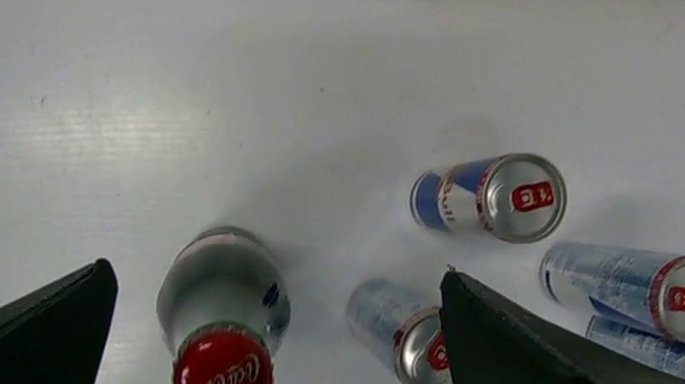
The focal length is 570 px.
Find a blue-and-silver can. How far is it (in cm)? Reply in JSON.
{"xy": [678, 297], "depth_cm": 33.7}
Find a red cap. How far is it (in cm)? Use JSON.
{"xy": [224, 377], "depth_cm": 15.6}
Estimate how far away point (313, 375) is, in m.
0.444
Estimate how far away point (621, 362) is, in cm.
8.8
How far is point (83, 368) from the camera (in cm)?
12.9
